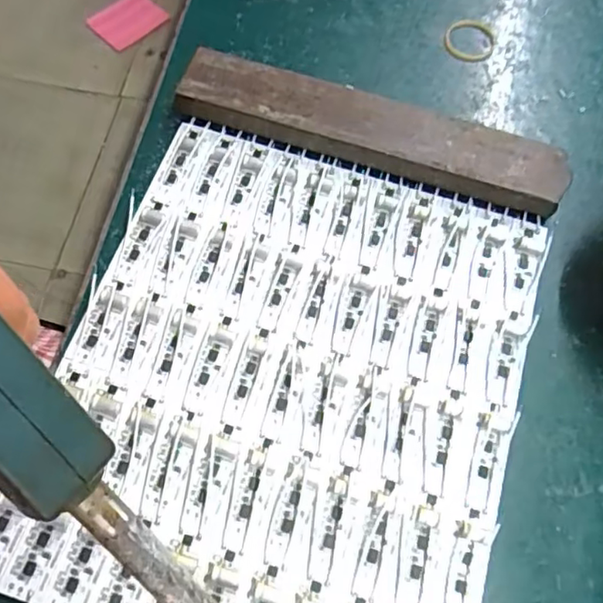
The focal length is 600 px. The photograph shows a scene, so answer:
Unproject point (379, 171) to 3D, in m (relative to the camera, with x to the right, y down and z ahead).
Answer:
(0.040, -0.067, 0.309)

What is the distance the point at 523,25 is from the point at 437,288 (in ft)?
0.587

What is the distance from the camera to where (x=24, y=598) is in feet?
0.756

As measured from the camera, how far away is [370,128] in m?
0.301

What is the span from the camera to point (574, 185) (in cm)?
31.0

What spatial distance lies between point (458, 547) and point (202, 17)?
1.009ft

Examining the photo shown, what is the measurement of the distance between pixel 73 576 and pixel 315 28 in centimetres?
30.3

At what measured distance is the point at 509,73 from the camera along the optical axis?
1.106ft

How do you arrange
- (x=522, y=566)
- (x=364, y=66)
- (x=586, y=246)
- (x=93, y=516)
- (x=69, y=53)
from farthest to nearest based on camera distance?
1. (x=69, y=53)
2. (x=364, y=66)
3. (x=586, y=246)
4. (x=522, y=566)
5. (x=93, y=516)

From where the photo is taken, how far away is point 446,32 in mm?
349

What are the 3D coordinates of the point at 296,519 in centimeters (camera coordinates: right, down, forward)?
(-0.2, 8.9, 24.7)

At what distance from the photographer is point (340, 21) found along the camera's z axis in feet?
1.150

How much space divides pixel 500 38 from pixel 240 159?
17.1cm

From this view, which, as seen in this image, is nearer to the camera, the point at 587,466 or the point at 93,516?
the point at 93,516

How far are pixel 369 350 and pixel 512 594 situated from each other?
113mm

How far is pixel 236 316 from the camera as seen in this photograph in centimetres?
28.0

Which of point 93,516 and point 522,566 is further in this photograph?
point 522,566

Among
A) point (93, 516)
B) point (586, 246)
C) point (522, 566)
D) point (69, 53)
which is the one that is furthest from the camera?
point (69, 53)

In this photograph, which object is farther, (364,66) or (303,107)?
(364,66)

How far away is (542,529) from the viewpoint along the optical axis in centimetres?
25.0

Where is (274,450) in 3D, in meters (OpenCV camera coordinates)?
(-0.012, 0.063, 0.257)

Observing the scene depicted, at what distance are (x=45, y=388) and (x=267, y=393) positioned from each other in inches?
4.79

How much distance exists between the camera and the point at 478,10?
1.160 ft
